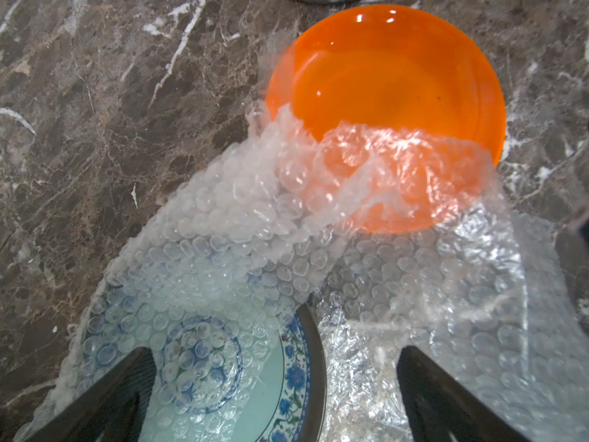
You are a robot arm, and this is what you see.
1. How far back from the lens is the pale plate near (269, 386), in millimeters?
about 154 millimeters
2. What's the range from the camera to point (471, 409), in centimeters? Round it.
about 7 centimeters
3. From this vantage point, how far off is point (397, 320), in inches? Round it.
about 6 inches
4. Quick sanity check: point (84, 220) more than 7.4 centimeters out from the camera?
yes
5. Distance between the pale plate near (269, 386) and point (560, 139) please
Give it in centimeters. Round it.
about 25 centimeters
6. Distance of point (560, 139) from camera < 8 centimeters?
no
